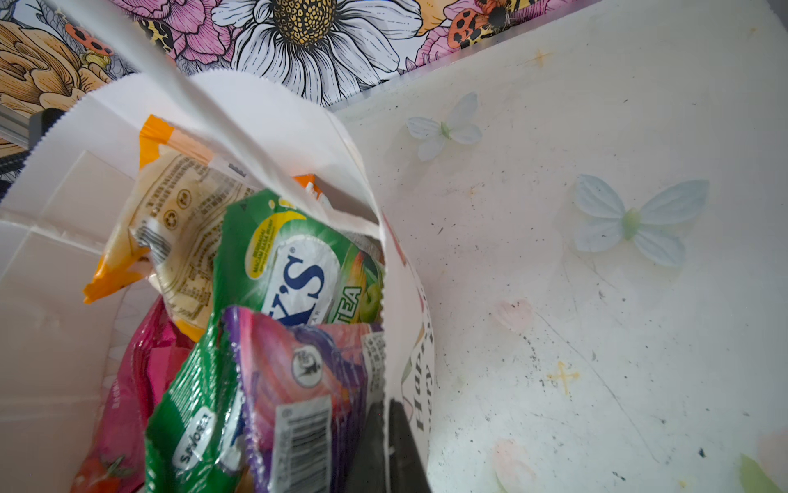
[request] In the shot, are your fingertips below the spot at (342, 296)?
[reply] Yes.
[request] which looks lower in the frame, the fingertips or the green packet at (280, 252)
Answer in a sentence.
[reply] The fingertips are lower in the frame.
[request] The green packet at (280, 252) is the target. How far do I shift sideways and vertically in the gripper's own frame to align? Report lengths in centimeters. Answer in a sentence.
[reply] To center the green packet at (280, 252) on the tool axis, the gripper moves 4.6 cm to the left and 3.5 cm up.
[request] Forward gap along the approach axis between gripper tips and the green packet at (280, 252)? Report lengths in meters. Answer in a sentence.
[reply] Along the gripper's pointing direction, the green packet at (280, 252) lies ahead of the fingertips by 0.051 m.
